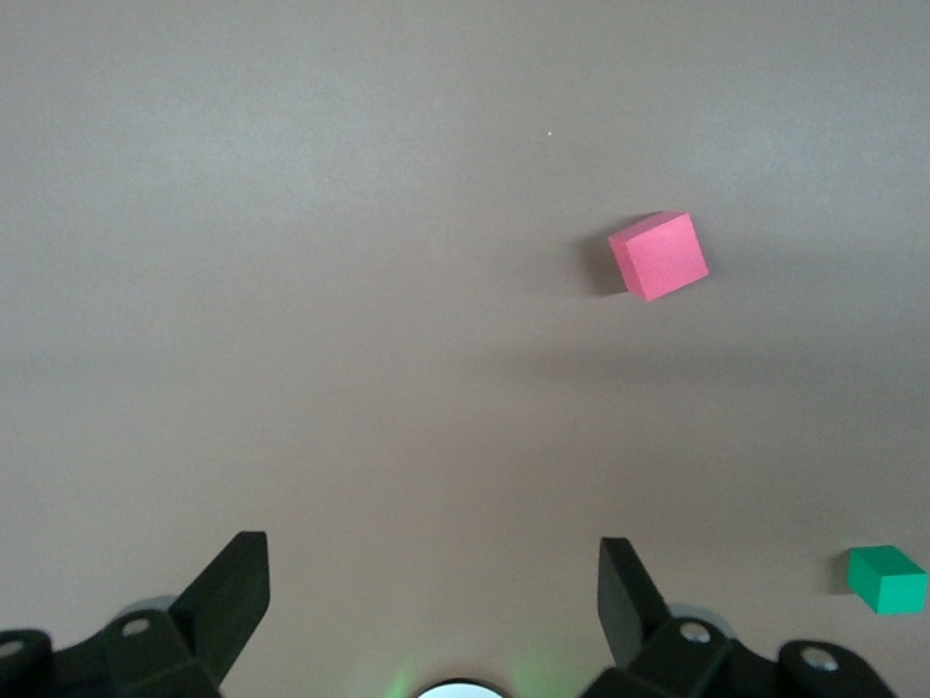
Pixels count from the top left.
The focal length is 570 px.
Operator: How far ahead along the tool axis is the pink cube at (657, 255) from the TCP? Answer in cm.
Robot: 34.1
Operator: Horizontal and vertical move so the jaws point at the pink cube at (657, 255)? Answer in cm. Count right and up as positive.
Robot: +17.5, +12.1
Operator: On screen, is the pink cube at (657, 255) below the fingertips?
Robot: no
